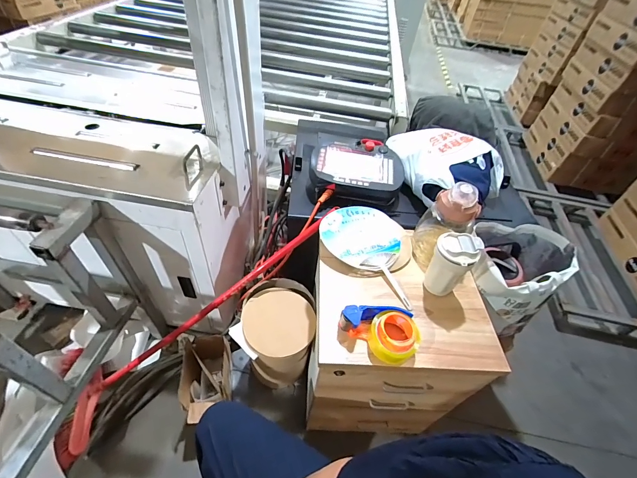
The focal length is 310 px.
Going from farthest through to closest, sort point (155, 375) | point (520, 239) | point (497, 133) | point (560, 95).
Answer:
point (497, 133)
point (560, 95)
point (155, 375)
point (520, 239)

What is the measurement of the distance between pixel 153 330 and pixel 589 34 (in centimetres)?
278.6

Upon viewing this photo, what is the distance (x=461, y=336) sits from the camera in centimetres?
69.2

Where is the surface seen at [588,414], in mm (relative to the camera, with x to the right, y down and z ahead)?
(1032, 672, 1191)

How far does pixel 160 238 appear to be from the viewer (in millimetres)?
805

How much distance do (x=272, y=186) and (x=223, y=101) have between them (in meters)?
1.067

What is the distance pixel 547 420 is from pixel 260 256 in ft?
4.003

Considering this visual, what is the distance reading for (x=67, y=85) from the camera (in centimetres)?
103.0

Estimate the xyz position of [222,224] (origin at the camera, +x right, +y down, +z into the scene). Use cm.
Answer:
(-27.9, -4.2, 90.6)

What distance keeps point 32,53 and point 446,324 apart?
5.456 feet

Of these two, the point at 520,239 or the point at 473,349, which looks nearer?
the point at 473,349

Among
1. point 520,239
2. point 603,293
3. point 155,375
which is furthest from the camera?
point 603,293

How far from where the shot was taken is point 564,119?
188.0 centimetres

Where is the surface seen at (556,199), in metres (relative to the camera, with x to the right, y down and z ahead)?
(1.492, -0.246, 1.954)

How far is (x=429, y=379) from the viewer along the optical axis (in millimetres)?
716

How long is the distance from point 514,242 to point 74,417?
1351mm

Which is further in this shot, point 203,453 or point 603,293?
point 603,293

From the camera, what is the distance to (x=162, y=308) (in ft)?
3.518

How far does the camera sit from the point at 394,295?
74.4 centimetres

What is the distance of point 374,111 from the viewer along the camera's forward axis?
1.115 m

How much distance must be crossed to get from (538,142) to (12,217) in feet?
8.626

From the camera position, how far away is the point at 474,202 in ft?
2.370

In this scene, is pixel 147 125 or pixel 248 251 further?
pixel 248 251
